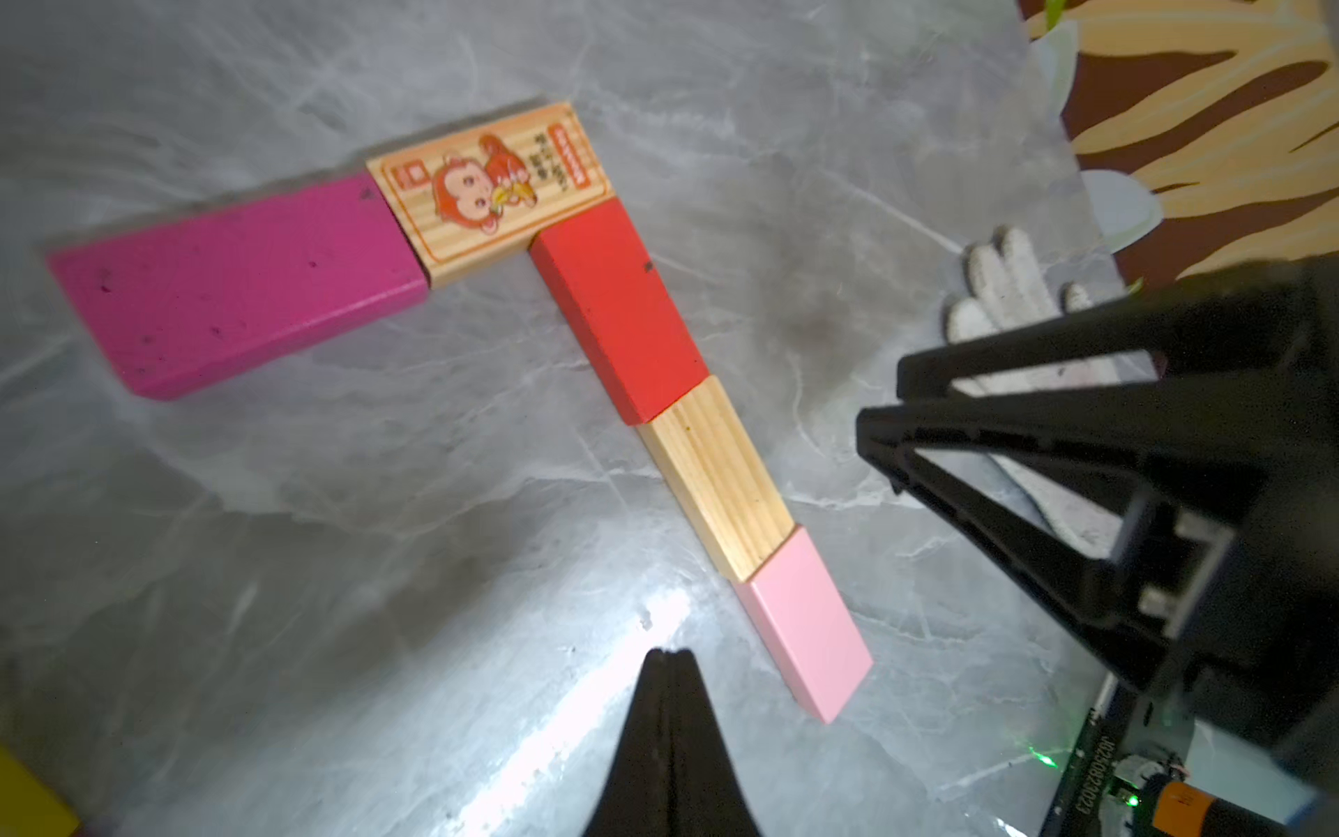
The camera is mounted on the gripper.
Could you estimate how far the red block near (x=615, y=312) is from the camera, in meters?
Approximately 0.142 meters.
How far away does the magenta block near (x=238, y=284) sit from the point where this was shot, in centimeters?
Depth: 10.2 centimeters.
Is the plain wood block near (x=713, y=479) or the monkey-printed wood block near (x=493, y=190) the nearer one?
The monkey-printed wood block is nearer the lens.
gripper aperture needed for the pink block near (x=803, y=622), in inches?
Something like 1.3 inches.
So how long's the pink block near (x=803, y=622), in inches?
Roughly 2.3 inches.
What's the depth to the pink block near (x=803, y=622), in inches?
That's 6.5 inches.
